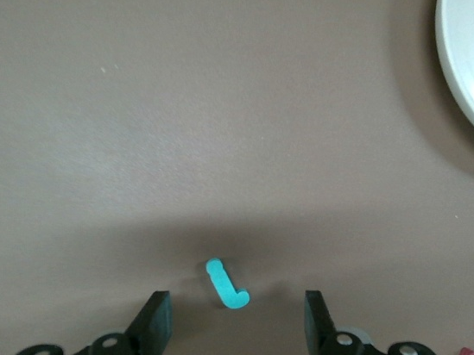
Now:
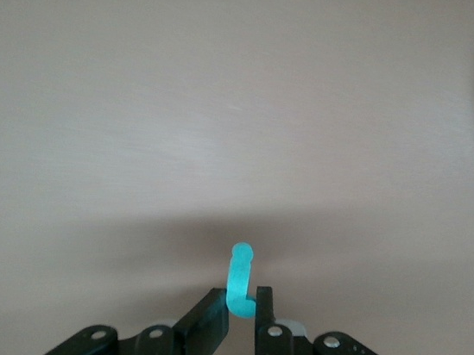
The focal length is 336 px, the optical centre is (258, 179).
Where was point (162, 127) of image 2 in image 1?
[7, 93]
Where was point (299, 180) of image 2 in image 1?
[179, 152]
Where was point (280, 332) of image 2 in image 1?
on the gripper
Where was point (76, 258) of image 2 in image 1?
out of view
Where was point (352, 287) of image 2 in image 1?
[248, 273]
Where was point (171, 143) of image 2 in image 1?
[19, 111]
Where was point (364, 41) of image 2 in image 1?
out of view
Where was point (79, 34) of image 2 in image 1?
out of view
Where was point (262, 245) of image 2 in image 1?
[136, 228]
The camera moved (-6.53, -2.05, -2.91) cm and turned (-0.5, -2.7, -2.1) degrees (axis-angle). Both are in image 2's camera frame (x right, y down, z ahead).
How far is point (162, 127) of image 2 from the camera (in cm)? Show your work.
Match in image 1: (7, 93)
Lens distortion: small
Without the rotation = (7, 93) rotated by (0.5, 2.7, 2.1) degrees = (34, 84)
Shift in x = 34 - 162 = -128 px
Pixels from centre = 34 - 258 = -224 px
Depth = (focal length × move right - pixels from centre × move ahead) / shift = (336 × (-6.53) - (-224) × (-2.91)) / (-128) = (-2194.08 - 651.84) / (-128) = -2845.92 / (-128) = 22.2 cm
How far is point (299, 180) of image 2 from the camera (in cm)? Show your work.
Match in image 1: (179, 152)
Lens distortion: small
Without the rotation = (179, 152) rotated by (0.5, 2.7, 2.1) degrees = (197, 147)
Shift in x = 197 - 299 = -102 px
Pixels from centre = 197 - 258 = -61 px
Depth = (focal length × move right - pixels from centre × move ahead) / shift = (336 × (-6.53) - (-61) × (-2.91)) / (-102) = (-2194.08 - 177.51) / (-102) = -2371.59 / (-102) = 23.3 cm
